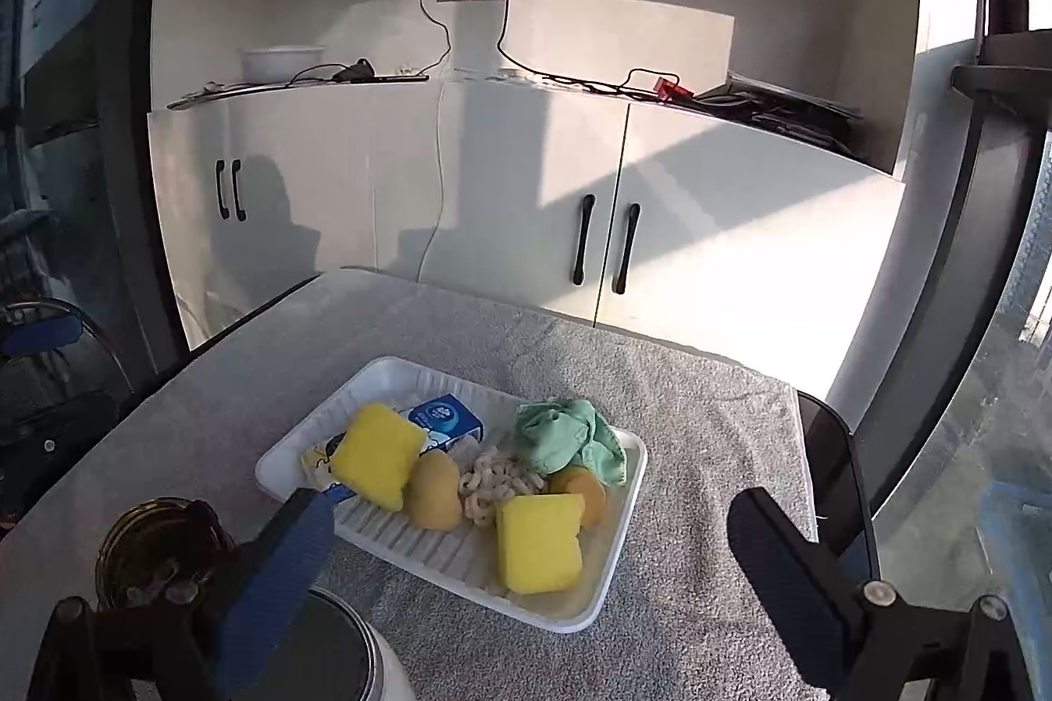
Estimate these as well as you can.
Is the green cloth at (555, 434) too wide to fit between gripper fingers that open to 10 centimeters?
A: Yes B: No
B
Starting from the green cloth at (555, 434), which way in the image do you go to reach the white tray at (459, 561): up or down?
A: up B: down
B
